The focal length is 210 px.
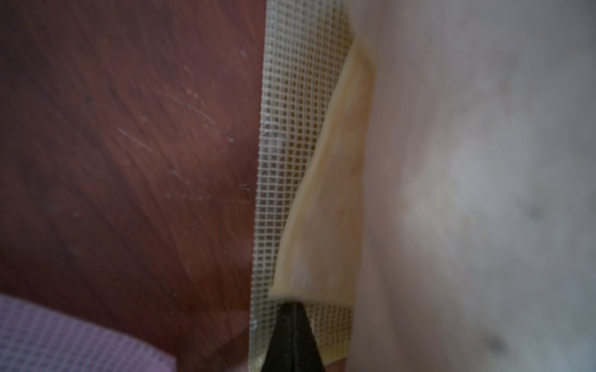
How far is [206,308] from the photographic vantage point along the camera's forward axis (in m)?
0.082

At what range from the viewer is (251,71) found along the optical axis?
0.077m

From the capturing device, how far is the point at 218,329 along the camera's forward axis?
85mm

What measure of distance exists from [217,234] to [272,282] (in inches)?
1.23

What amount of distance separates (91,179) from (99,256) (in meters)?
0.024

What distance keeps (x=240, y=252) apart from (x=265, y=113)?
0.053m

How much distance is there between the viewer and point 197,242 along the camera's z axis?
0.078m

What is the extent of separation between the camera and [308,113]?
87mm

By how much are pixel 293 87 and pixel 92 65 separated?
6.3 centimetres

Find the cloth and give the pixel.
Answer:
[467,192]

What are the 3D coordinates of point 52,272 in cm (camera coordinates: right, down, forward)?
(-7.4, 2.4, 6.4)

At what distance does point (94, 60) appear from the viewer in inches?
2.42

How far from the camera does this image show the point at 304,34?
8.2cm

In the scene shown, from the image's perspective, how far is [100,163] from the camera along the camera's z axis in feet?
0.213

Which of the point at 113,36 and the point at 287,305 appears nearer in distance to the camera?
the point at 113,36

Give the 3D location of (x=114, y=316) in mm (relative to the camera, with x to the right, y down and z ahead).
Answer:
(-61, 41, 71)

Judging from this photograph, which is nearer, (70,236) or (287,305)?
(70,236)
